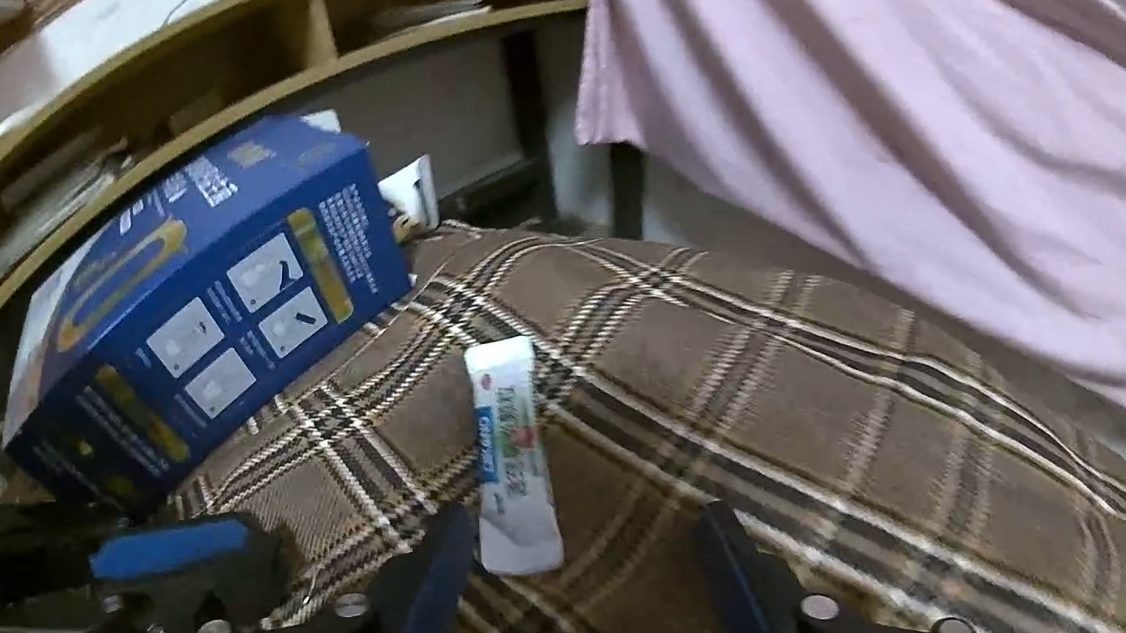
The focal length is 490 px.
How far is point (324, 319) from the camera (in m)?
0.181
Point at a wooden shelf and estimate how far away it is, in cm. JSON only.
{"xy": [280, 12], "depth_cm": 40.6}
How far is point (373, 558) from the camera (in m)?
0.128
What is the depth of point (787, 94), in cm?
53.9
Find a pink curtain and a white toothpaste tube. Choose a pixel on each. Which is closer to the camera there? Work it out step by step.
Pink curtain: pixel (902, 91), depth: about 43.1 cm
White toothpaste tube: pixel (513, 458), depth: about 15.0 cm
Depths: 15.0 < 43.1
Closer to the camera: white toothpaste tube
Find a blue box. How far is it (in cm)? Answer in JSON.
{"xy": [209, 322], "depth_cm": 13.8}
